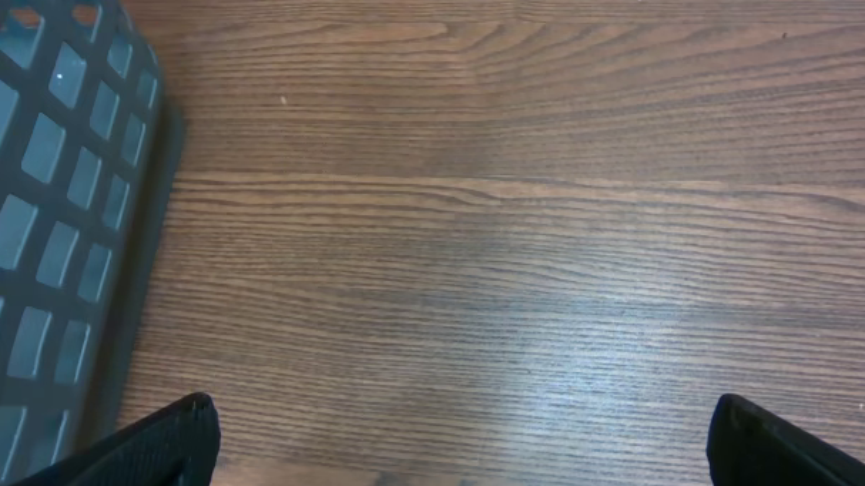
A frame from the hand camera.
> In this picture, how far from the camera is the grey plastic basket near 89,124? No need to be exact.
It's about 8 inches away.
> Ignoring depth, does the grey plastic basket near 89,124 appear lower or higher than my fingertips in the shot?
The grey plastic basket near 89,124 is higher in the shot.
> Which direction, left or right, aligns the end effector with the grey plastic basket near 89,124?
Left, as far as I can tell.
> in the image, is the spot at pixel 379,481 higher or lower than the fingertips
In the image, the spot at pixel 379,481 appears lower than the fingertips.
